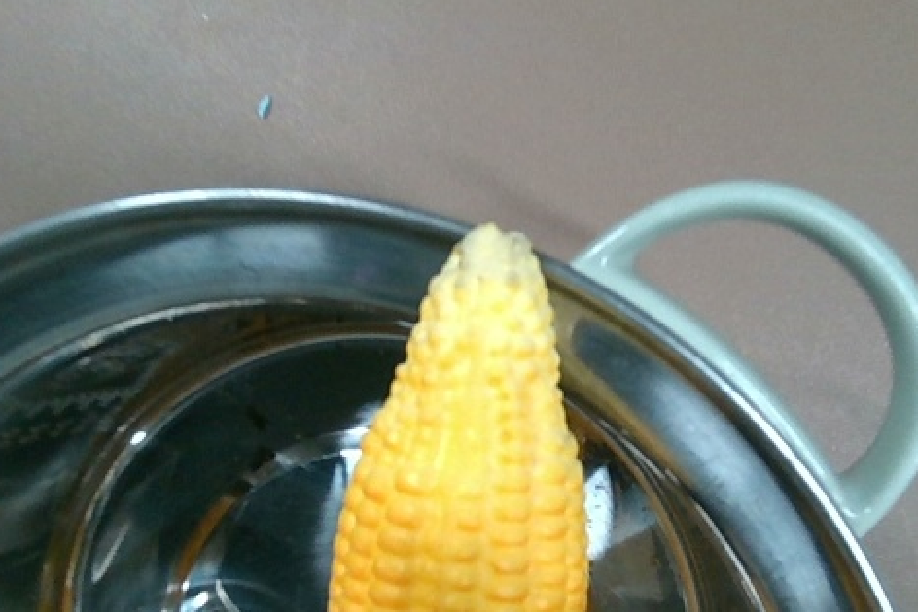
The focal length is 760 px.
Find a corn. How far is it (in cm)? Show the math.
Position in the image: (459, 548)
Edge pixels: (335, 543), (586, 555)
Size in pixels = sqrt((586 - 335)^2 + (555 - 543)^2) = 251 px
Real size ≈ 4.0 cm
Distance = focal length * real size / size in pixels = 760 * 4.0 / 251 = 12.1 cm
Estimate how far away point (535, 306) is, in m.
0.12
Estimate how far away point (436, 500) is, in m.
0.11
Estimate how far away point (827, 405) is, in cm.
25.2
